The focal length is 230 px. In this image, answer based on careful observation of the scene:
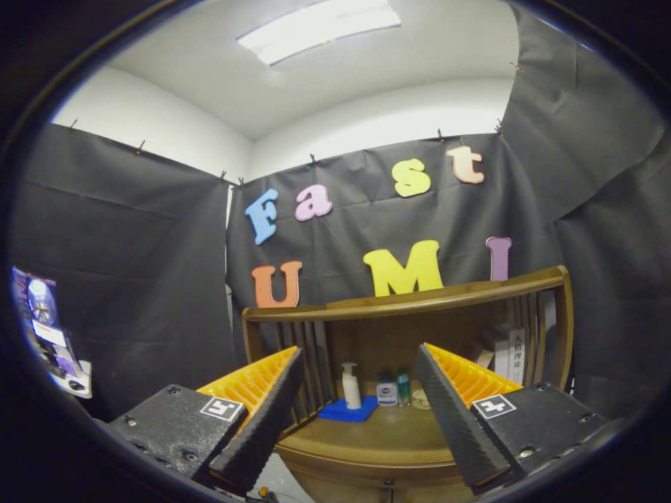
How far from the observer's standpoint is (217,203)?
1.39m

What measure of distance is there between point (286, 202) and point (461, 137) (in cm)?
110.8

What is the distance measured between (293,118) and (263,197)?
1.56 meters

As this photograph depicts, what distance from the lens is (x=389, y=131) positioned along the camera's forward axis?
1542mm

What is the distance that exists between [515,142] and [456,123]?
0.66 metres

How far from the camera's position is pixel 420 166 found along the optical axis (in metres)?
1.08

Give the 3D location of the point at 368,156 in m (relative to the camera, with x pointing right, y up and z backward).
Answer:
(0.174, 0.621, -1.224)

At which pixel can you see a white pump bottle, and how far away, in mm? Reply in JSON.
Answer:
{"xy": [351, 387], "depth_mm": 556}

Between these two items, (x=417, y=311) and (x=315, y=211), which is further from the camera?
(x=315, y=211)

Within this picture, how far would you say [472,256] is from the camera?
0.89 metres

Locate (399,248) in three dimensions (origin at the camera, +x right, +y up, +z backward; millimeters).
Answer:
(286, 17, -1026)

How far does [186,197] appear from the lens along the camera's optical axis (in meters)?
1.17

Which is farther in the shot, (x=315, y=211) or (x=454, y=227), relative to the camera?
(x=315, y=211)

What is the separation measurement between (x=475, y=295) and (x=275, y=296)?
42.08 inches

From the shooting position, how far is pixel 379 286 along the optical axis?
1.02 m

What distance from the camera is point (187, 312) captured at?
0.98 meters

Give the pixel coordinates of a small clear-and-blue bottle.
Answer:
(387, 392)

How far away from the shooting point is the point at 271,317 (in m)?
0.42

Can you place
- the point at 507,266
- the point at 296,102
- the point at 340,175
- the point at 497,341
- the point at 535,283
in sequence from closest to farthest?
the point at 535,283 < the point at 497,341 < the point at 507,266 < the point at 340,175 < the point at 296,102
